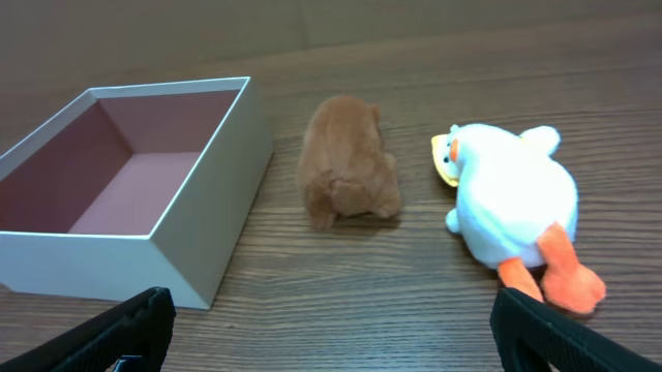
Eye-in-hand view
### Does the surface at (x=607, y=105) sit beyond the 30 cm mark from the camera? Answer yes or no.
yes

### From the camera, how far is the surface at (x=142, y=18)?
around 57 cm

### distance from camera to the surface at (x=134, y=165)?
around 40 cm

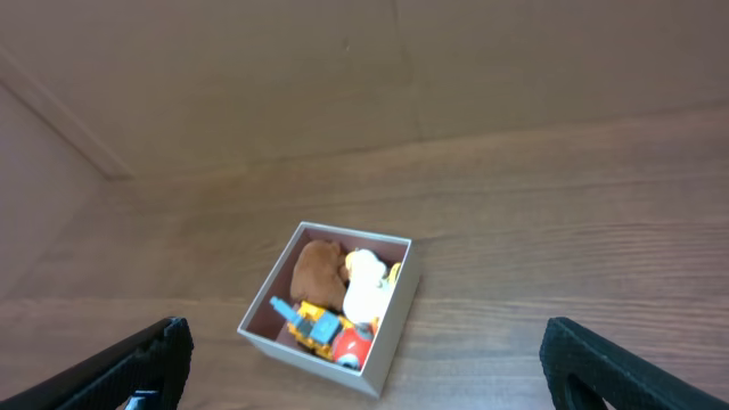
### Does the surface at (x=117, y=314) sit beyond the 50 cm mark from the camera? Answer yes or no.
yes

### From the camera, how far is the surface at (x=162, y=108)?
around 83 cm

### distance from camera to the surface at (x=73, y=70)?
around 79 cm

